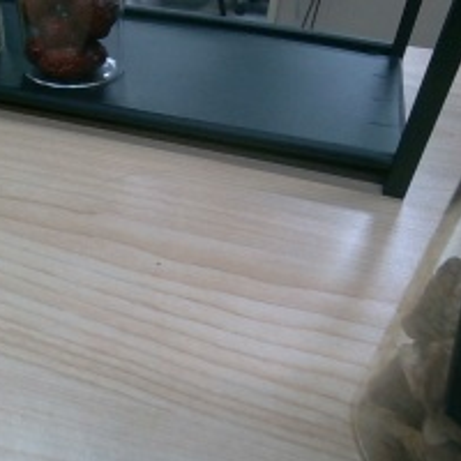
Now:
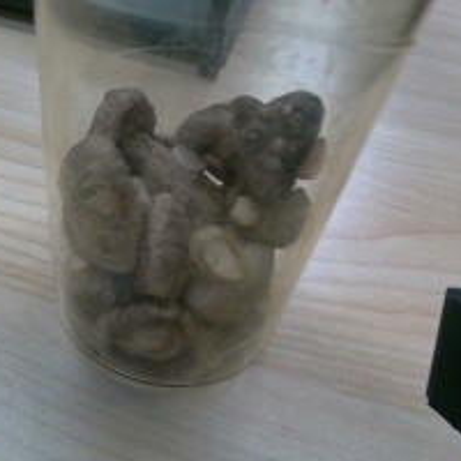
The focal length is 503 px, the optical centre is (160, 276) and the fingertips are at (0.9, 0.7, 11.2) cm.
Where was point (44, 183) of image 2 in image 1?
[295, 322]
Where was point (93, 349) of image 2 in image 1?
out of view
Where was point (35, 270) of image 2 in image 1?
[326, 426]
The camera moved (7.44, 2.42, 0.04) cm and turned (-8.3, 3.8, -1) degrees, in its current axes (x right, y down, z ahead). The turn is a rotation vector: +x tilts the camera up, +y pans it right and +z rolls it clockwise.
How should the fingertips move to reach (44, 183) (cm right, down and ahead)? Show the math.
Match in image 1: (295, 322)
Lens distortion: small
With the camera's turn undone = (295, 322) rotated by (8.3, -3.8, 1) degrees = (259, 251)
Parallax in x = 259 − 44 = 215 px
Pixels from centre = 259 − 160 = 99 px
Depth = (focal length × move right − pixels from centre × move ahead) / parallax = (503 × 7.44 − 99 × 0.04) / 215 = (3742.32 − 3.96) / 215 = 3738.36 / 215 = 17.4 cm
Right of the camera = (x − centre x) × depth / focal length = (44 − 160) × 17.4 / 503 = -4.0 cm
Down from the camera = (y − centre y) × depth / focal length = (183 − 276) × 17.4 / 503 = -3.2 cm
From the fingertips = (right, down, depth) − fingertips = (-4.0, -3.2, 17.4) − (0.9, 0.7, 11.2) = (-4.9, -3.9, 6.2) cm
Between the fingers? no
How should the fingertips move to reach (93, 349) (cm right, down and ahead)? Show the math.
Match in image 1: out of view, so can't triangulate
Depth by eye ≈ 12.7 cm
Right of the camera = (x − centre x) × depth / focal length = (93 − 160) × 12.7 / 503 = -1.7 cm
Down from the camera = (y − centre y) × depth / focal length = (349 − 276) × 12.7 / 503 = 1.8 cm
From the fingertips = (right, down, depth) − fingertips = (-1.7, 1.8, 12.7) − (0.9, 0.7, 11.2) = (-2.6, 1.1, 1.5) cm
Between the fingers? maybe
